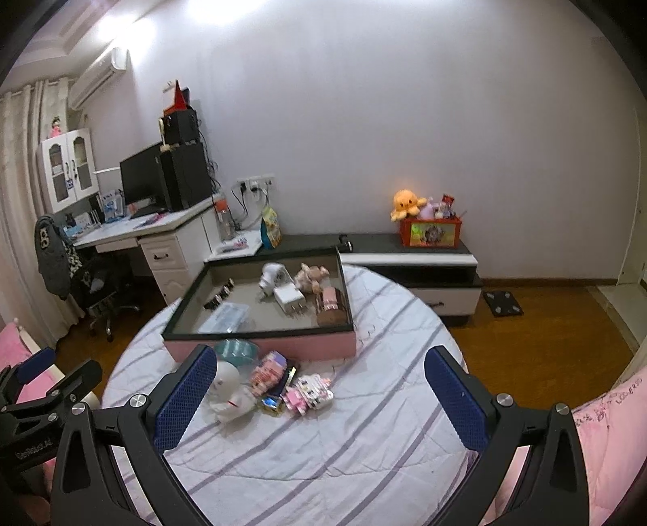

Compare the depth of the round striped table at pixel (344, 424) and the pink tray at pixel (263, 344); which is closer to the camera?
round striped table
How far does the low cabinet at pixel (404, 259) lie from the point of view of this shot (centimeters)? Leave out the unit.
117
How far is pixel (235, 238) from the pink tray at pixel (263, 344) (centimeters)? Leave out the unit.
130
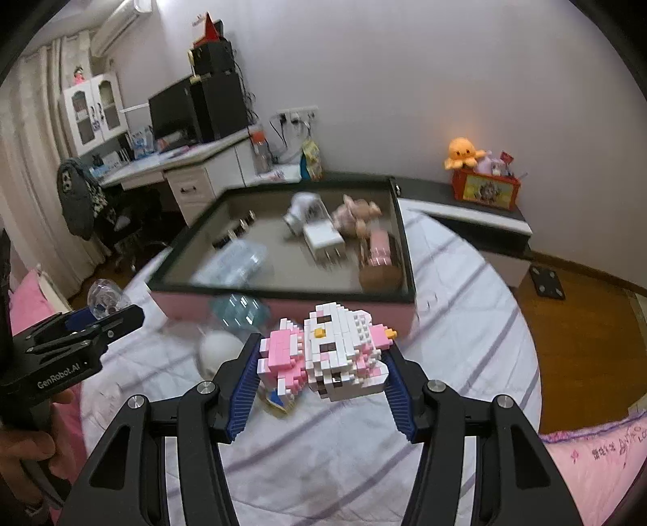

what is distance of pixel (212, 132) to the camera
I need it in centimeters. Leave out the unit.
105
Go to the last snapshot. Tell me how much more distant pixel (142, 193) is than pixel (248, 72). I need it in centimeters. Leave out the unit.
42
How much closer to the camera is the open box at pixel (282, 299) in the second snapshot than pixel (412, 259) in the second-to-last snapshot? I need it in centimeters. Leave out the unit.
95
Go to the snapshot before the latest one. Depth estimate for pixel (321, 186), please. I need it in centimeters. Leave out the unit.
139
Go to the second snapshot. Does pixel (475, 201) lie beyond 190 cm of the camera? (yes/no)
no
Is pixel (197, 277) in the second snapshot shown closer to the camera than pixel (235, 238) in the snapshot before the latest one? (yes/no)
yes
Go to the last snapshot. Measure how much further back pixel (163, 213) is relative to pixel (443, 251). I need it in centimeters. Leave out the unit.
178
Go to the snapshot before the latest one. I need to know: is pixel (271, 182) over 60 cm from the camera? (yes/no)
yes
